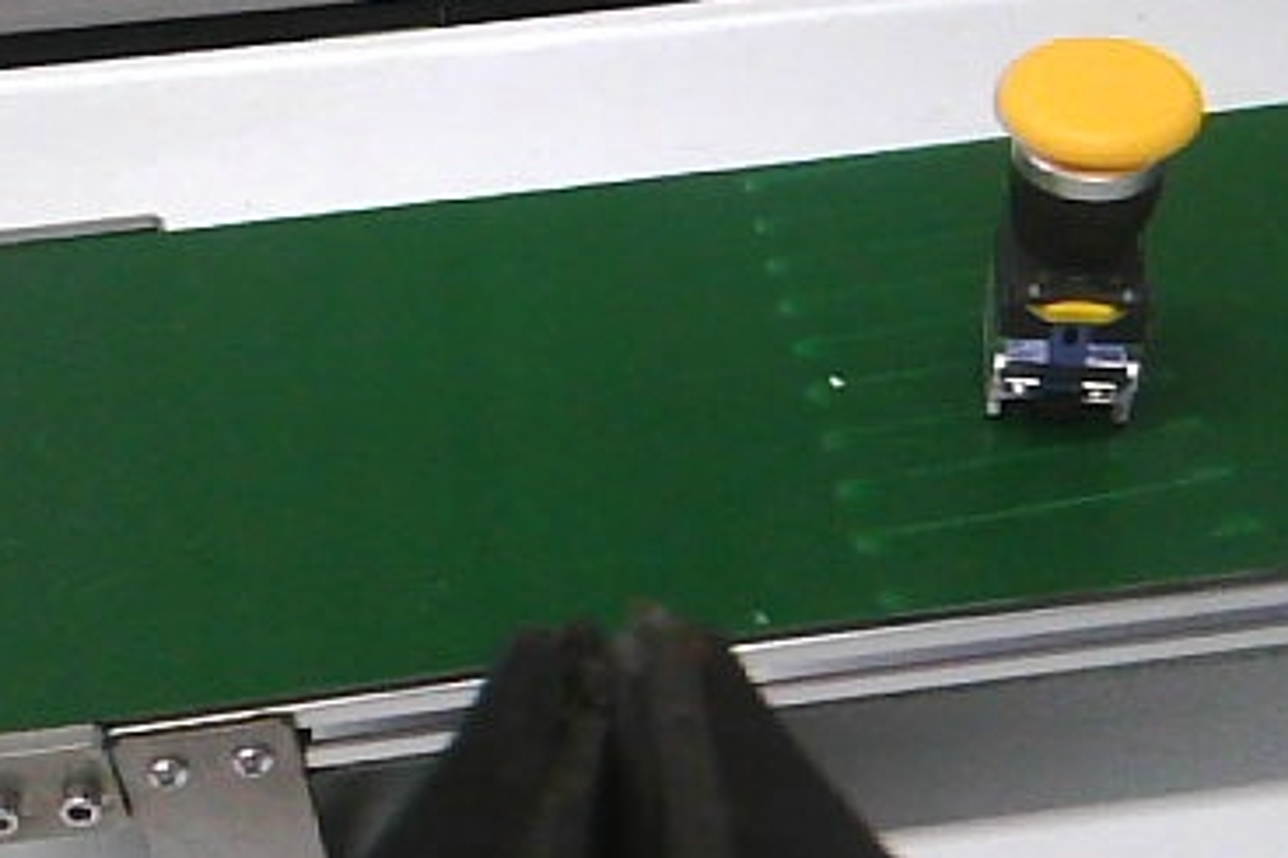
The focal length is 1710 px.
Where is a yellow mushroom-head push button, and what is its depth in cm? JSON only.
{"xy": [1100, 110], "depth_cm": 33.2}
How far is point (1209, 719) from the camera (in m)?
0.389
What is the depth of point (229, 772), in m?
0.323
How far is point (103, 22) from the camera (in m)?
0.612
